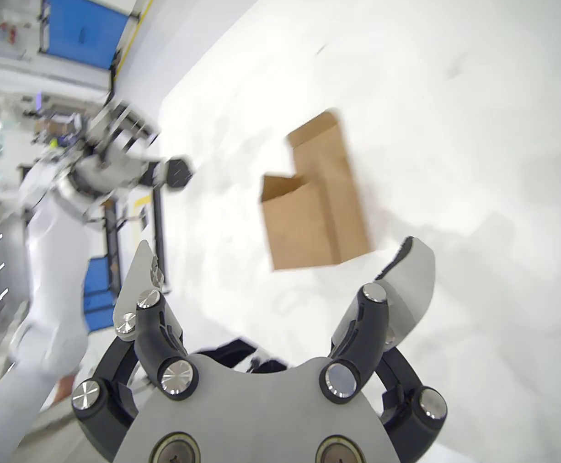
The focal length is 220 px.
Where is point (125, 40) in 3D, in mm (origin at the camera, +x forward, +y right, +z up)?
(2691, -2141, 2652)

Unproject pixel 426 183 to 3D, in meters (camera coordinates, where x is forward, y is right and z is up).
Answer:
(0.215, 0.141, 0.046)

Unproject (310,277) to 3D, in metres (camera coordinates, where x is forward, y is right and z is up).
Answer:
(0.320, 0.037, -0.067)

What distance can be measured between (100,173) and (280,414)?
0.351 m

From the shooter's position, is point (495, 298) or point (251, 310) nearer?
point (495, 298)

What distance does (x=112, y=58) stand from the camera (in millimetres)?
2886

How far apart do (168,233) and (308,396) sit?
2.379ft

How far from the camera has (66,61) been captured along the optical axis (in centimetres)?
266.7

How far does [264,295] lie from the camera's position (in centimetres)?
39.1

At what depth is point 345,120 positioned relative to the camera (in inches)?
10.43

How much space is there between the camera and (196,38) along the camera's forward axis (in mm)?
1691

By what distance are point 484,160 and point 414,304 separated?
18.1 cm

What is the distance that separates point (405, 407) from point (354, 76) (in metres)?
0.304

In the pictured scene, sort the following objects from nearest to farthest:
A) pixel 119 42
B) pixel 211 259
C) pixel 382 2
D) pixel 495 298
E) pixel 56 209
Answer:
pixel 495 298
pixel 382 2
pixel 56 209
pixel 211 259
pixel 119 42

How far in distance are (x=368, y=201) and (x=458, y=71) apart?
143 mm

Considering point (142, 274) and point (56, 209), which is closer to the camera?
point (142, 274)

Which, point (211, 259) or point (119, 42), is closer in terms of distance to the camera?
point (211, 259)

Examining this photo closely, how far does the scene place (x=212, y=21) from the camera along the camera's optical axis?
1.525m

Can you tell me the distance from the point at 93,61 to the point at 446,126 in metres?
4.610

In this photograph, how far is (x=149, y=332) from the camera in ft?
0.229

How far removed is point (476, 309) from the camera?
0.638 ft

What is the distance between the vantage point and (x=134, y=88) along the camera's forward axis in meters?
2.791

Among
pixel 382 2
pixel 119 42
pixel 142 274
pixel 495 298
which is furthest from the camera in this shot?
pixel 119 42
